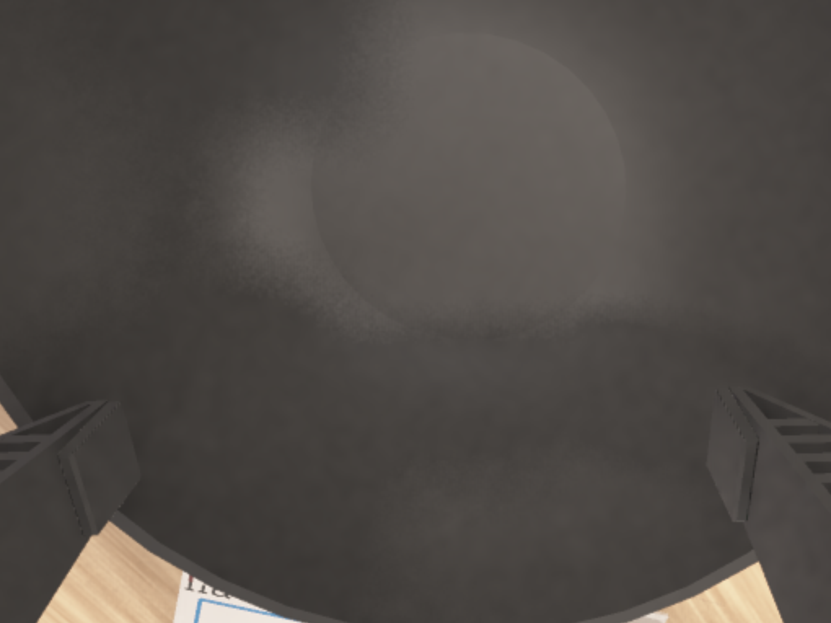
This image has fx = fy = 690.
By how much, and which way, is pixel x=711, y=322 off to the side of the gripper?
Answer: right 0.055 meters
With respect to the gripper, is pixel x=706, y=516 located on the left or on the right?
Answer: right
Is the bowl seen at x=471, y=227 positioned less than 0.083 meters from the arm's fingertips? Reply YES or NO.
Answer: YES
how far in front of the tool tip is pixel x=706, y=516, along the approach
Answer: about 0.007 meters
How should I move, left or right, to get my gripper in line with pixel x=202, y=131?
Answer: left
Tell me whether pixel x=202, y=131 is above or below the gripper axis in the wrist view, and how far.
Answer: up 0.044 meters
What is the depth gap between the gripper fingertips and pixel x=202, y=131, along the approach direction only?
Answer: about 0.030 meters
